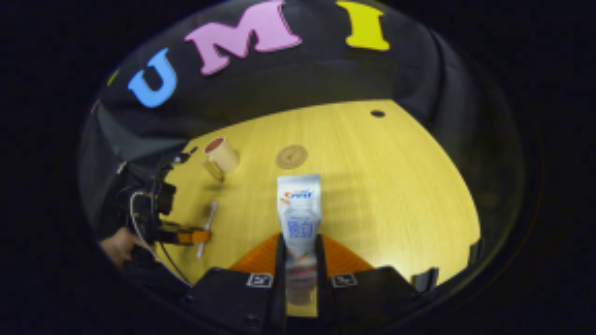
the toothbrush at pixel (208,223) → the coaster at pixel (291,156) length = 31.8 cm.
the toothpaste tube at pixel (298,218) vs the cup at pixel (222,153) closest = The toothpaste tube.
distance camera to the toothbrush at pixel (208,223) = 32.9 cm.
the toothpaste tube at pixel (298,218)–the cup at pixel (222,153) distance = 37.3 cm.
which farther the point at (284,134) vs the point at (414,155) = The point at (284,134).
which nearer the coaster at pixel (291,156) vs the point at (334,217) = The point at (334,217).
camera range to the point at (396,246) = 20.0 cm.
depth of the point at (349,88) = 49.6 cm.
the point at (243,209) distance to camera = 34.6 cm.
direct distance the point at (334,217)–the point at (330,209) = 2.1 cm.
